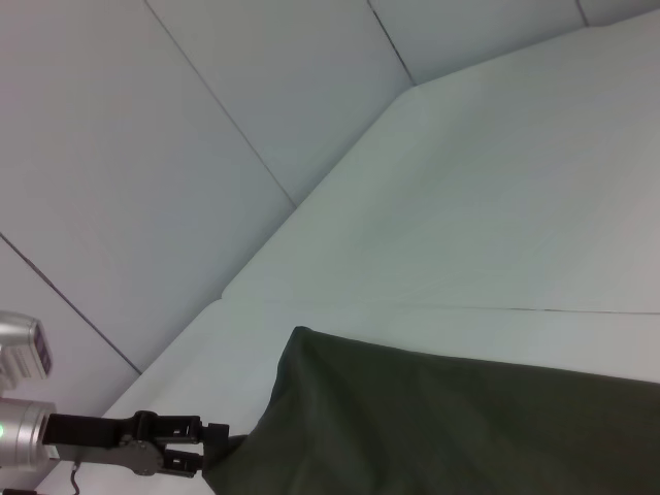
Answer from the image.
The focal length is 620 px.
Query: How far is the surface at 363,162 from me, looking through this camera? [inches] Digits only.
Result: 43.2
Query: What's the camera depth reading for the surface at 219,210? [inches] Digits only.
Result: 40.7
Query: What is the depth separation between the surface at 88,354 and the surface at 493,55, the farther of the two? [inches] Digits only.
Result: 8.7
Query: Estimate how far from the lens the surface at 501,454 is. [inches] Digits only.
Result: 17.3
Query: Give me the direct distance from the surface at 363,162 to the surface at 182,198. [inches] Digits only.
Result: 12.5
